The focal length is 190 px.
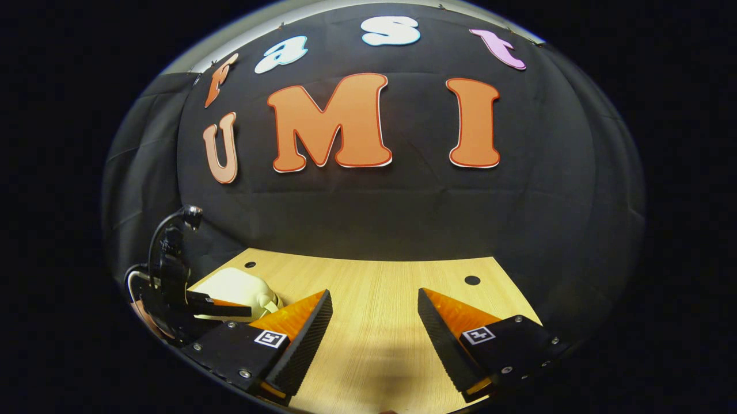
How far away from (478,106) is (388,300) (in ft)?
2.264

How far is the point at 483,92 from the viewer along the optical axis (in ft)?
1.141

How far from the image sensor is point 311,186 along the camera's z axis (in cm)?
55.7

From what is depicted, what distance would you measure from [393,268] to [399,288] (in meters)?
0.117

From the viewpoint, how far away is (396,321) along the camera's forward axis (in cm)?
40.8

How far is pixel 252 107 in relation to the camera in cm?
45.7

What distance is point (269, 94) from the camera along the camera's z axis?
17.05 inches

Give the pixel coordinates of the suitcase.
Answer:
(234, 287)

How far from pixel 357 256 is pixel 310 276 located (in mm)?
197

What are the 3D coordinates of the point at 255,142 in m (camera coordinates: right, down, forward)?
(-0.399, -0.276, 0.510)

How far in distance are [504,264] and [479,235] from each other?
0.237 m

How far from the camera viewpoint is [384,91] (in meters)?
0.398

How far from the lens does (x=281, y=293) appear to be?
505mm

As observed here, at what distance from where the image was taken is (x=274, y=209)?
24.35 inches

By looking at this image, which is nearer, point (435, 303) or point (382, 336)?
point (435, 303)

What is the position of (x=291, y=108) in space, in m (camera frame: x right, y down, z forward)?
(-0.241, -0.359, 0.447)

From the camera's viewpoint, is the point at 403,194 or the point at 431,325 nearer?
the point at 431,325

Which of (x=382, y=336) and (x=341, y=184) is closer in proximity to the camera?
(x=382, y=336)
